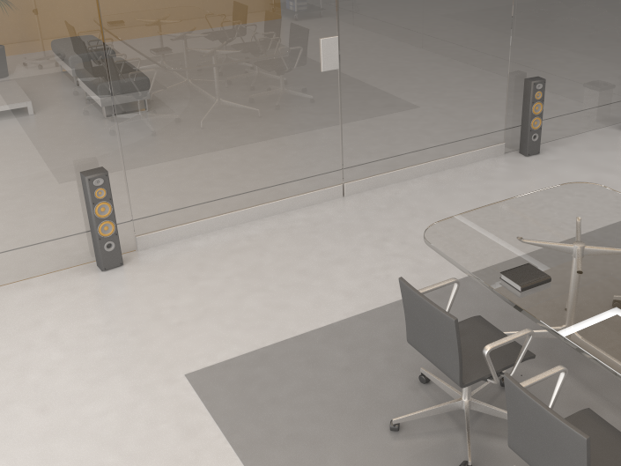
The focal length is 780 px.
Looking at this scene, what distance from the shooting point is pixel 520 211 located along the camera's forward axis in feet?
14.3

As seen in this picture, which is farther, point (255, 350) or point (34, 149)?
point (34, 149)

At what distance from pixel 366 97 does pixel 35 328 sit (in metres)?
2.95

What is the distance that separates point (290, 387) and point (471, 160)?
3428 millimetres

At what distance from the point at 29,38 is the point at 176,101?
3.34ft

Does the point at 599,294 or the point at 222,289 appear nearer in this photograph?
the point at 599,294

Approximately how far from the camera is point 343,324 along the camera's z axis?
472 cm

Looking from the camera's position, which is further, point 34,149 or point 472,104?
point 472,104

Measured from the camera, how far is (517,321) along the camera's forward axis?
4647 millimetres

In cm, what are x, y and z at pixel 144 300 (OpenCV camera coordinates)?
(-106, 43, 509)

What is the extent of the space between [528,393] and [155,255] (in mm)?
3416

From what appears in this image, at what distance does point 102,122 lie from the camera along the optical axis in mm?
5231

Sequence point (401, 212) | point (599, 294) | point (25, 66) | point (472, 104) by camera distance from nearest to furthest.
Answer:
point (599, 294)
point (25, 66)
point (401, 212)
point (472, 104)

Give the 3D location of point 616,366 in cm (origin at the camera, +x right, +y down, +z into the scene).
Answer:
(122, 53, 306)

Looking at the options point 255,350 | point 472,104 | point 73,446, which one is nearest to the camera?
point 73,446

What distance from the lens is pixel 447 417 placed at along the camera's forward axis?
393 cm

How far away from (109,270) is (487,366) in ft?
9.53

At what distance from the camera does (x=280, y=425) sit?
3.96 m

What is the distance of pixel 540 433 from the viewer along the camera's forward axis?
2859 mm

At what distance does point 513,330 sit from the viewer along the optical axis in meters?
4.57

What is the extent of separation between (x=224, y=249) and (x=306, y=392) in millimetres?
1764

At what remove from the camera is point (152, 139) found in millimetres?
5430

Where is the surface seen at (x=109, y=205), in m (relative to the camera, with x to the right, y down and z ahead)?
(-1.33, -0.18, 5.29)
